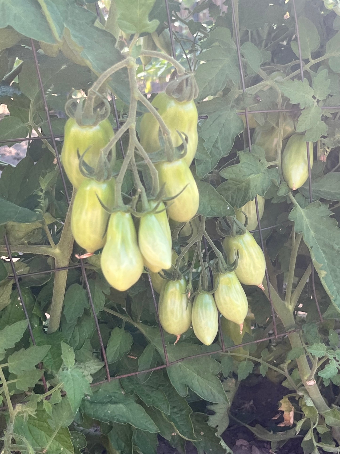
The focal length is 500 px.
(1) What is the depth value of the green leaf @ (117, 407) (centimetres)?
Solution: Around 53.0 centimetres.
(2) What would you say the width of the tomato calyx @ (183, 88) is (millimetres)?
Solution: 25 millimetres, roughly.
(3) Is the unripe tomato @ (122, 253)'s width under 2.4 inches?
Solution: Yes
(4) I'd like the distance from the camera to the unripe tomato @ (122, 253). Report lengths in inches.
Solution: It's roughly 14.1 inches from the lens.
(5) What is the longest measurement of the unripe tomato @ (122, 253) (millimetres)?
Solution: 57 millimetres, roughly.
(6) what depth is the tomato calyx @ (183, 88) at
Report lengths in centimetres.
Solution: Somewhere near 38.7 centimetres.
